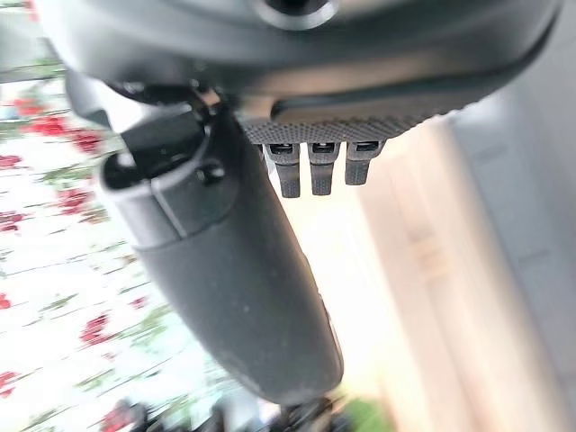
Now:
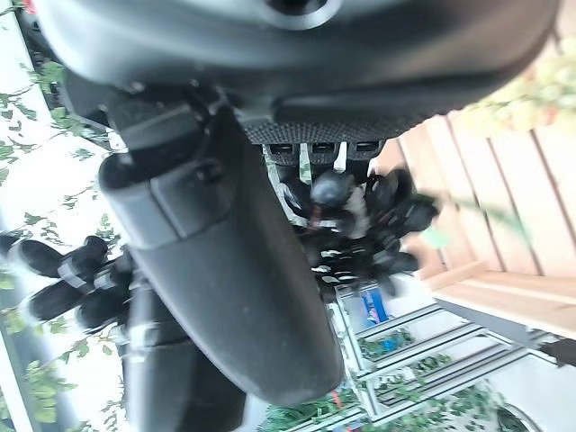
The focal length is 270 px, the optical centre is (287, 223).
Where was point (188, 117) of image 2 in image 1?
on the gripper
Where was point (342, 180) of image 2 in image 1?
moved
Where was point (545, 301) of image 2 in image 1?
out of view
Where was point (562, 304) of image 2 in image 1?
out of view
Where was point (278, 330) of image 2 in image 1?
on the gripper
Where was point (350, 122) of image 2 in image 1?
on the gripper
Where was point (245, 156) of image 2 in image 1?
on the gripper
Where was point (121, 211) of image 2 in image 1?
on the gripper
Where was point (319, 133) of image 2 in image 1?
on the gripper
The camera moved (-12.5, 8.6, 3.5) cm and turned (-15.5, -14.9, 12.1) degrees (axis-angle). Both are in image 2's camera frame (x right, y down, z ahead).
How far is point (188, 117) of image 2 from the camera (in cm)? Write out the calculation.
In image 1: it moves with the camera, so can't triangulate
Estimated depth ≈ 5.4 cm
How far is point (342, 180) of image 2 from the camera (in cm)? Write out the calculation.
In image 1: it moved, so can't triangulate
Estimated depth ≈ 14.9 cm
